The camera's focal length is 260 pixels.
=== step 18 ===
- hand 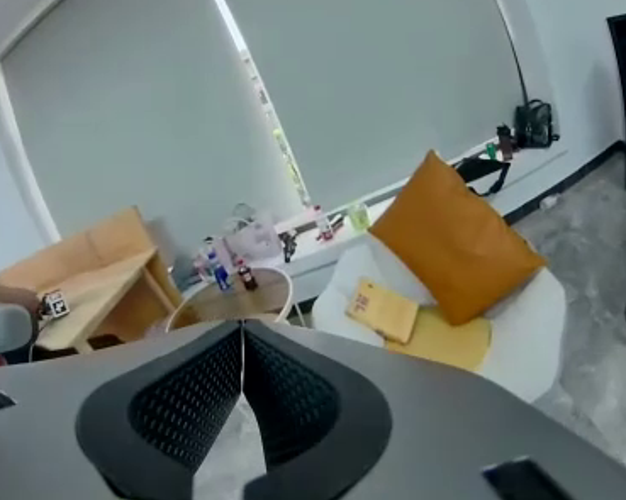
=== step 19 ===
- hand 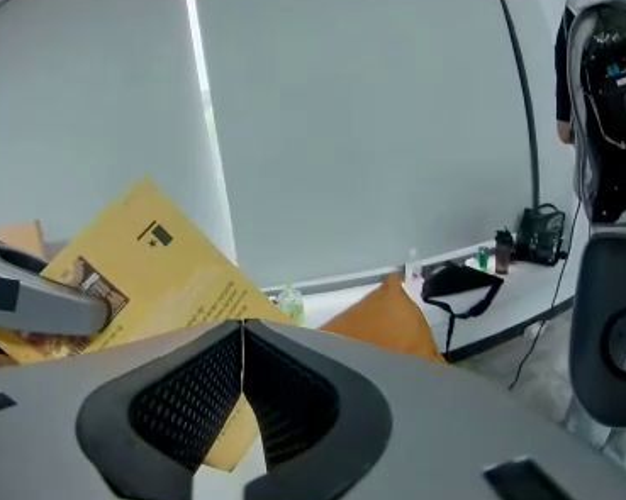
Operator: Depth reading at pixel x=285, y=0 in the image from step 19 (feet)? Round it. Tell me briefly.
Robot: Maybe 3 ft.
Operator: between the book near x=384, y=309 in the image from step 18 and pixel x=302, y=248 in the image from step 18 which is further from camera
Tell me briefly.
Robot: Pixel x=302, y=248 in the image from step 18 sits farther back.
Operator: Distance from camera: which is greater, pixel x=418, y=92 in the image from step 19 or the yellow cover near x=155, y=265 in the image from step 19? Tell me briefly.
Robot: The more distant is pixel x=418, y=92 in the image from step 19.
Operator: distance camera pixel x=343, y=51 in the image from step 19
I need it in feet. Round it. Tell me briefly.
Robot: 3 ft, roughly.
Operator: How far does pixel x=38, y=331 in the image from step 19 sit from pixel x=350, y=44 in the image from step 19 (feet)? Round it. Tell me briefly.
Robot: Roughly 4 ft in a straight line.
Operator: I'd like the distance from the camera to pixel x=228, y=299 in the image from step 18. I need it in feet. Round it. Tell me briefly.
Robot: It's roughly 4 ft from the lens.
